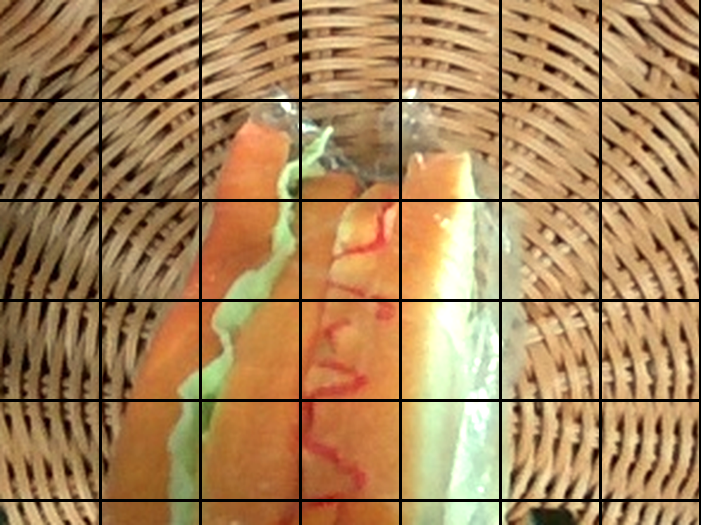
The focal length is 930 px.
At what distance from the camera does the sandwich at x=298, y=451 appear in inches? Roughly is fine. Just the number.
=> 5
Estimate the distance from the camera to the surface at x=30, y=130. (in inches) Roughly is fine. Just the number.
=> 8
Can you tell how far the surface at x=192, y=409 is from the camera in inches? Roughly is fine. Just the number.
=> 5
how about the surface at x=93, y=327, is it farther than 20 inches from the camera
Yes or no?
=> No
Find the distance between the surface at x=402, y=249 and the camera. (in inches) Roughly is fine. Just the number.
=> 6
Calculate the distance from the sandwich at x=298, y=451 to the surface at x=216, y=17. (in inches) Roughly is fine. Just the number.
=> 5
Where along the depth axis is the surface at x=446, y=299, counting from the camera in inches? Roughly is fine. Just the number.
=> 6
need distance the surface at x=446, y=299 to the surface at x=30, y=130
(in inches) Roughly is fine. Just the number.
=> 5
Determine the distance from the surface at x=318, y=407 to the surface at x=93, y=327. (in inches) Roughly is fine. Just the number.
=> 4
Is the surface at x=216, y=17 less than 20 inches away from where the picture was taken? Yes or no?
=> Yes
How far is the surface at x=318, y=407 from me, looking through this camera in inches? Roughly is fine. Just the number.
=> 5
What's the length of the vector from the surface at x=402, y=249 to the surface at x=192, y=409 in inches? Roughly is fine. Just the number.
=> 2
